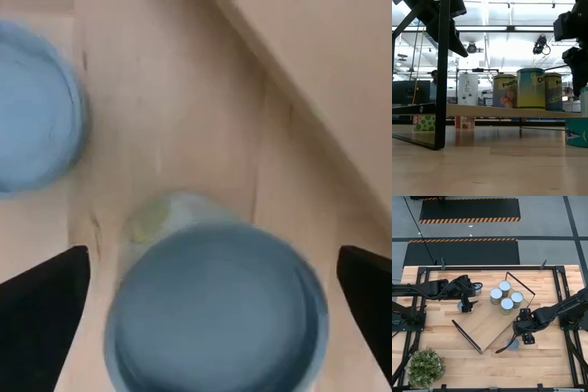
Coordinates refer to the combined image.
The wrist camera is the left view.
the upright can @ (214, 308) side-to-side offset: Left by 0.3 cm
